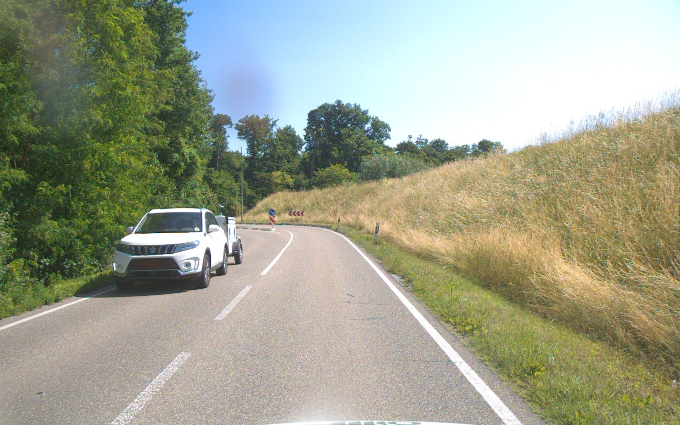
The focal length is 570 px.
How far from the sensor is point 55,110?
1712 centimetres

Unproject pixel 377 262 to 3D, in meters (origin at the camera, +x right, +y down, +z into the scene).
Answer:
(0.93, 1.49, 16.60)

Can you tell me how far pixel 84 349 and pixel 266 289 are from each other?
16.5 feet

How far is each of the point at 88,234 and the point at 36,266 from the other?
6.26 ft

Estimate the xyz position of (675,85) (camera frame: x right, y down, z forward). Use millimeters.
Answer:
(9984, -3566, 17302)

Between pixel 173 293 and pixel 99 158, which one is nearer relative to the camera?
pixel 173 293

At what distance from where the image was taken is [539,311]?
8.94m

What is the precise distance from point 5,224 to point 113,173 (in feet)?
24.3

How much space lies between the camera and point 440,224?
22.0 meters

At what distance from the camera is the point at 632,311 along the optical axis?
282 inches

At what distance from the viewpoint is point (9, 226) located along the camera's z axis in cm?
1463

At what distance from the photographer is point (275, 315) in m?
8.47

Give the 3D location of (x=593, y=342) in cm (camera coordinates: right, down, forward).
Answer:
(286, 146, 660)

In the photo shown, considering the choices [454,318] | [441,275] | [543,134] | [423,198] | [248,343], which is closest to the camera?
[248,343]

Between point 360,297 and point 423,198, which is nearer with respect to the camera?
point 360,297

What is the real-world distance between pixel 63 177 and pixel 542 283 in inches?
570

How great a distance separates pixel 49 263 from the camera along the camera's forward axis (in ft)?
58.3

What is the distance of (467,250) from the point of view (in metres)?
14.9

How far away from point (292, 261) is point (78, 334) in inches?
418

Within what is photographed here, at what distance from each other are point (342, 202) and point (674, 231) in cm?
5640

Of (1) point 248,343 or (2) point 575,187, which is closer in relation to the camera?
(1) point 248,343

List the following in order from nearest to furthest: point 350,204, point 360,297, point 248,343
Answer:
point 248,343 < point 360,297 < point 350,204

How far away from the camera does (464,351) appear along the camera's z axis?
6.28 meters
